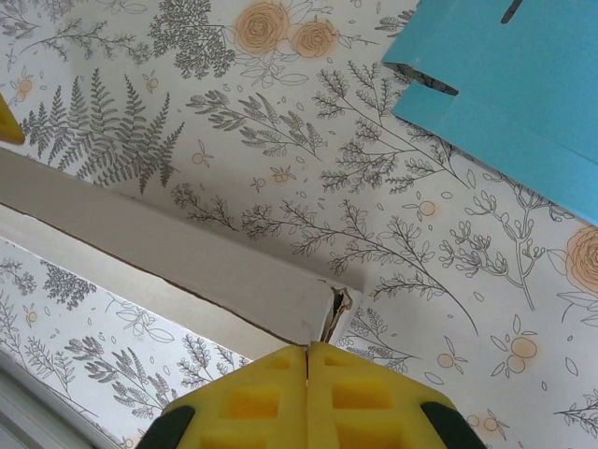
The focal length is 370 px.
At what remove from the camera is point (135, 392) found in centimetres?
25.4

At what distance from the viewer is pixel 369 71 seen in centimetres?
23.9

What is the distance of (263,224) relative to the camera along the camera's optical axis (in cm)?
24.5

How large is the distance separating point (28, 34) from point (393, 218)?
345mm

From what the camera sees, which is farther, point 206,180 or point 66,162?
point 66,162

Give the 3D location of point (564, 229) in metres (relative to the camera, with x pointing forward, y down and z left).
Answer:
(0.203, 0.003, -0.148)

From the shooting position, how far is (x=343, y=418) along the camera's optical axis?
6.0cm

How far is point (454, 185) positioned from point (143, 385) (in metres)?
0.247

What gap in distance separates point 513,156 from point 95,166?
288 mm

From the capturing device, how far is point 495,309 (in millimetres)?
207

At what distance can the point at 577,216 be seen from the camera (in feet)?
0.662

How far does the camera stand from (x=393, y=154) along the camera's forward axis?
229mm

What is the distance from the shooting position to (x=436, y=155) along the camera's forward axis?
223 millimetres

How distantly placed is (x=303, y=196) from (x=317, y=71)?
0.086 meters

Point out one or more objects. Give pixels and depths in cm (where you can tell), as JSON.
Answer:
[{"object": "box", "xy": [322, 323]}, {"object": "flat blue cardboard sheet", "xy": [514, 84], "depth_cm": 19.9}]

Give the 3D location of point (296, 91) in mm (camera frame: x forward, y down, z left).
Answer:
(249, -91, 3)

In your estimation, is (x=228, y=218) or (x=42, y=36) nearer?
(x=228, y=218)

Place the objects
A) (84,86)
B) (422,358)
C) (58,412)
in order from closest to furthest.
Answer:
(422,358) < (58,412) < (84,86)
